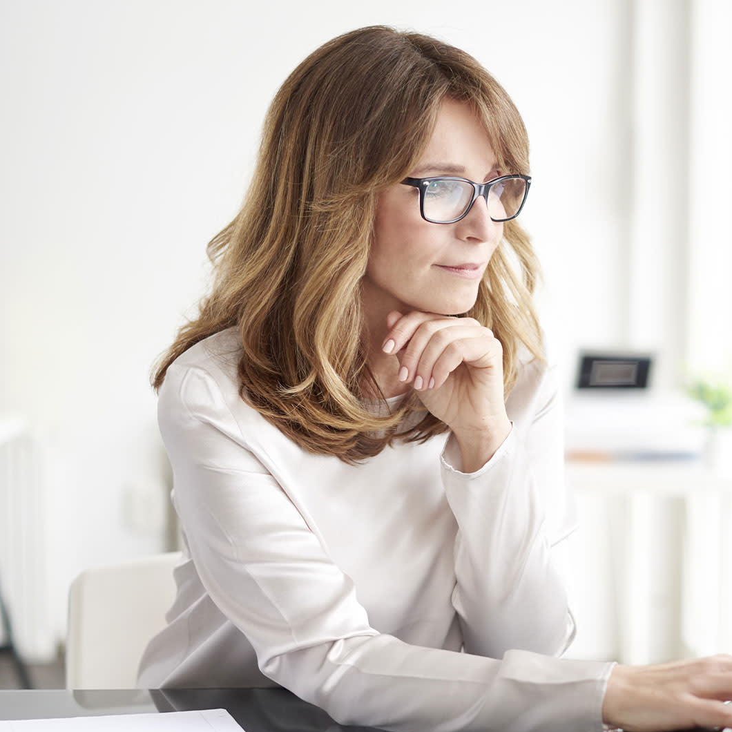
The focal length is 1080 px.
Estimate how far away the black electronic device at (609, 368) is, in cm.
282.0
